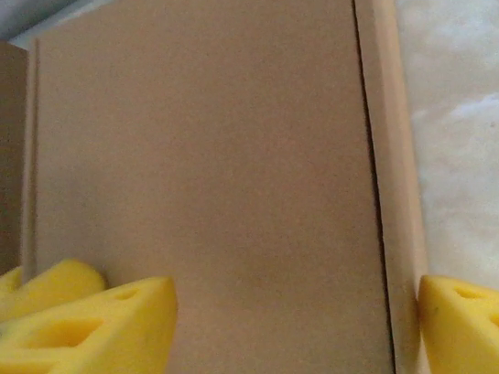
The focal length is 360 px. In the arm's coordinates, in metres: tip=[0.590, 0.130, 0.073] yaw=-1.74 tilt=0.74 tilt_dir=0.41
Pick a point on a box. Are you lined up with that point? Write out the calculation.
Box: pixel (211, 154)
Where the gripper would land if lowered straight down: (299, 292)
Offset right in the picture ≈ -0.029 m
Offset up in the picture ≈ 0.038 m
Picture right, in the arm's axes = (cos(yaw), sin(yaw)) = (cos(-1.74), sin(-1.74)) = (-0.168, -0.986)
Picture up, in the arm's axes = (-sin(yaw), cos(yaw)) = (0.986, -0.168)
Move = offset right × picture right + offset up × picture up = -0.029 × (-0.168, -0.986) + 0.038 × (0.986, -0.168) = (0.042, 0.022) m
Goal = tip + move = (0.590, 0.130) + (0.042, 0.022) = (0.632, 0.152) m
Distance to move = √(0.042² + 0.022²) = 0.047 m
Lined up (within 0.02 m)? 0.047 ≥ 0.02, so no
